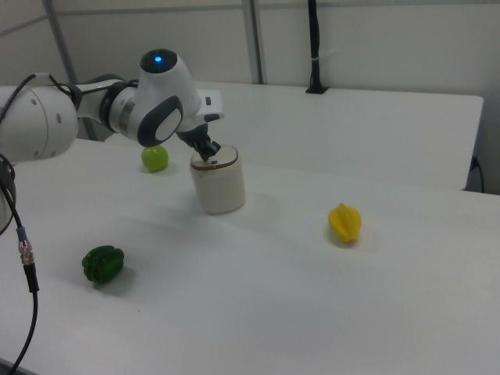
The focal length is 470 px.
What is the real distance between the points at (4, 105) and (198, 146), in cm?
52.2
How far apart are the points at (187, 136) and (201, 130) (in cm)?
3.3
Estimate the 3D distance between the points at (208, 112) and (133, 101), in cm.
16.8
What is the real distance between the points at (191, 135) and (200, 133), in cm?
2.1
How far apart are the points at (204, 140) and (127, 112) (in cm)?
23.4
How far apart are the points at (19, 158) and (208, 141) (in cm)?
48.4
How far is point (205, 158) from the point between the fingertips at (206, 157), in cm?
1.6
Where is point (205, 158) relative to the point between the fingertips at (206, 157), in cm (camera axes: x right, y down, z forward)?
-0.2, 0.3, -1.6
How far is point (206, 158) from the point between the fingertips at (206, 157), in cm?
2.0
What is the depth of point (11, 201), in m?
0.583
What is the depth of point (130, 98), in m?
0.882
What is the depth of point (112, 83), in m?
0.911
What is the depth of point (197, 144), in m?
1.090
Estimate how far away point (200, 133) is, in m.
1.044
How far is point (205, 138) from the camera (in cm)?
107.1
